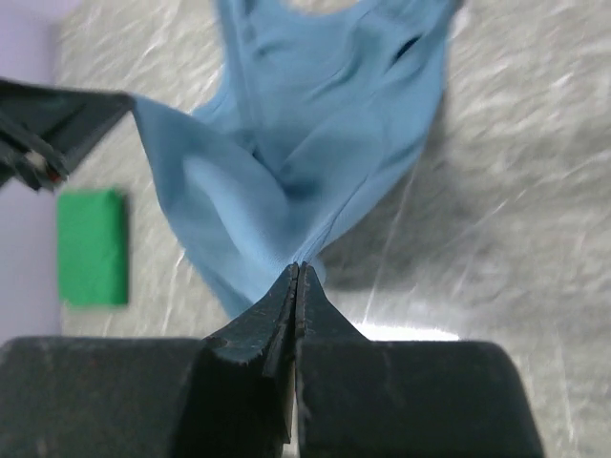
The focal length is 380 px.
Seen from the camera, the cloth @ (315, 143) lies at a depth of 39cm.
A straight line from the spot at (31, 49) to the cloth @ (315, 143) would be 71cm long.
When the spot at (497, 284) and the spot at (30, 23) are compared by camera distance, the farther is the spot at (30, 23).
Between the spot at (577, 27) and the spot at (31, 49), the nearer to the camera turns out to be the spot at (577, 27).
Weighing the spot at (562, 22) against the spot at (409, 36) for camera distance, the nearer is the spot at (562, 22).
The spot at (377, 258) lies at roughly 36cm from the camera.
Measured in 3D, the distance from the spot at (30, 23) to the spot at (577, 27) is 92cm.
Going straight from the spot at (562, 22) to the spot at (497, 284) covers 21cm.
